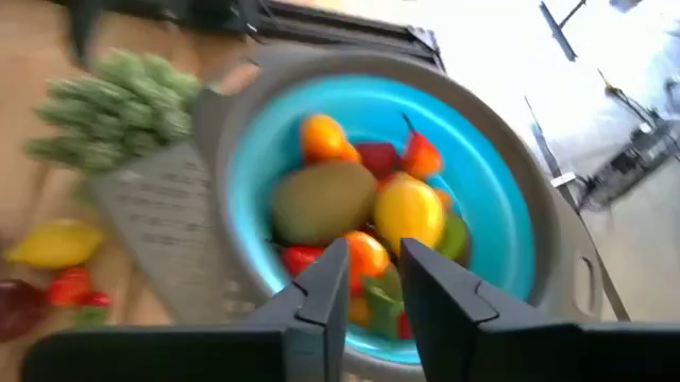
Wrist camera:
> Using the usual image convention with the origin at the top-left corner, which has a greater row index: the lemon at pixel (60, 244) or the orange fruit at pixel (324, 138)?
the lemon
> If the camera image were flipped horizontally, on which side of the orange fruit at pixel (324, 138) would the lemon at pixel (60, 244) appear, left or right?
right
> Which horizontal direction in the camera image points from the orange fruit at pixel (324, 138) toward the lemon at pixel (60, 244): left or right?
left
